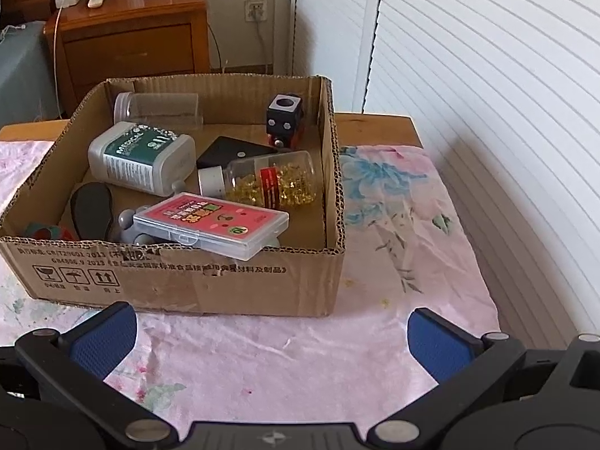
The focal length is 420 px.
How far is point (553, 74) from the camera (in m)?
0.348
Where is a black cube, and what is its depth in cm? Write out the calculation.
Pixel: (284, 117)
Edges: (266, 120), (301, 120)
Apparent size = 301 - 266 = 35 px
True size ≈ 3.5 cm
Distance = focal length × true size / apparent size = 420 × 3.5 / 35 = 42.0 cm
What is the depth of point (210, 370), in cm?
27.5
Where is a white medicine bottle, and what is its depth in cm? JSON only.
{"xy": [140, 156], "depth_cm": 34.5}
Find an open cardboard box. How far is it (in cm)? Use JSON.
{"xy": [185, 276], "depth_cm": 26.9}
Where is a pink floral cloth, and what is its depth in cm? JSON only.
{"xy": [276, 361], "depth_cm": 28.0}
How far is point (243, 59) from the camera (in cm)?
161.3
